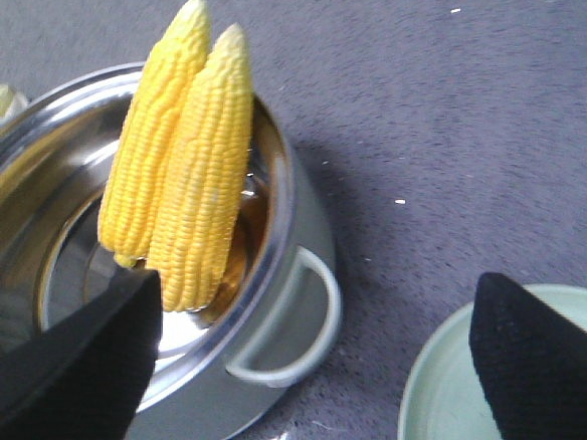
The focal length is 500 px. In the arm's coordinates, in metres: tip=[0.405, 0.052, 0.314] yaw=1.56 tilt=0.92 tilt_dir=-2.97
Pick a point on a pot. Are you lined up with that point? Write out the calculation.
Pot: pixel (231, 357)
Where the gripper would land if it went straight down: (401, 412)
Offset right in the image ≈ -0.072 m
Offset up in the image ≈ 0.014 m
Image right, in the arm's axes = (cos(yaw), sin(yaw)) = (cos(1.56), sin(1.56)) = (0.011, 1.000)
Image up, in the arm's axes = (-sin(yaw), cos(yaw)) = (-1.000, 0.011)
Move = offset right × image right + offset up × image up = -0.072 × (0.011, 1.000) + 0.014 × (-1.000, 0.011) = (-0.015, -0.072) m
Goal = tip + move = (0.405, 0.052) + (-0.015, -0.072) = (0.390, -0.020) m
Distance to move = √((-0.015)² + (-0.072)²) = 0.074 m
Lined up (within 0.02 m)? 0.074 ≥ 0.02, so no
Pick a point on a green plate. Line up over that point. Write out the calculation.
Green plate: pixel (445, 407)
Where the gripper would land if it went straight down: (401, 412)
Offset right in the image ≈ 0.026 m
Offset up in the image ≈ 0.004 m
Image right, in the arm's axes = (cos(yaw), sin(yaw)) = (cos(1.56), sin(1.56)) = (0.011, 1.000)
Image up, in the arm's axes = (-sin(yaw), cos(yaw)) = (-1.000, 0.011)
Move = offset right × image right + offset up × image up = 0.026 × (0.011, 1.000) + 0.004 × (-1.000, 0.011) = (-0.004, 0.026) m
Goal = tip + move = (0.405, 0.052) + (-0.004, 0.026) = (0.401, 0.078) m
Distance to move = √((-0.004)² + 0.026²) = 0.026 m
Lined up before the move (within 0.02 m)? 0.026 ≥ 0.02, so no
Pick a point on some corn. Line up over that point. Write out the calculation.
Corn: pixel (135, 183)
Where the gripper would land if it went straight down: (401, 412)
Offset right in the image ≈ -0.153 m
Offset up in the image ≈ 0.126 m
Image right, in the arm's axes = (cos(yaw), sin(yaw)) = (cos(1.56), sin(1.56)) = (0.011, 1.000)
Image up, in the arm's axes = (-sin(yaw), cos(yaw)) = (-1.000, 0.011)
Move = offset right × image right + offset up × image up = -0.153 × (0.011, 1.000) + 0.126 × (-1.000, 0.011) = (-0.128, -0.152) m
Goal = tip + move = (0.405, 0.052) + (-0.128, -0.152) = (0.277, -0.100) m
Distance to move = √((-0.128)² + (-0.152)²) = 0.199 m
Lined up before the move (within 0.02 m)? 0.199 ≥ 0.02, so no
